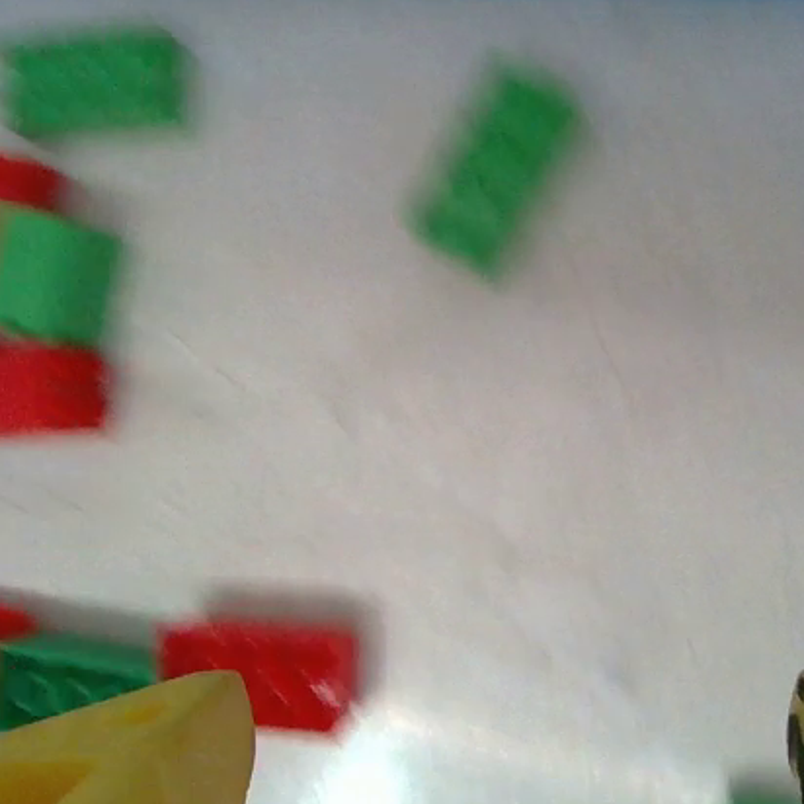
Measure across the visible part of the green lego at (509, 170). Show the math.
Physical size ≈ 3.3 cm
Endpoints: (458, 141), (544, 191)
Apparent size = √((544 − 458)² + (191 − 141)²) = 99 px
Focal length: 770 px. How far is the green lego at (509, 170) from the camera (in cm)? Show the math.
Distance from the camera = focal length × physical size ÷ apparent size = 770 × 3.3 ÷ 99 = 25.7 cm
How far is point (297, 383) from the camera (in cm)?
27.6
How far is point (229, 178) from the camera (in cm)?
28.1
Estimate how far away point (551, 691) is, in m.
0.261
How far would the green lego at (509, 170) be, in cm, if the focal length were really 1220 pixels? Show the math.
Distance from the camera = focal length × physical size ÷ apparent size = 1220 × 3.3 ÷ 99 = 40.7 cm
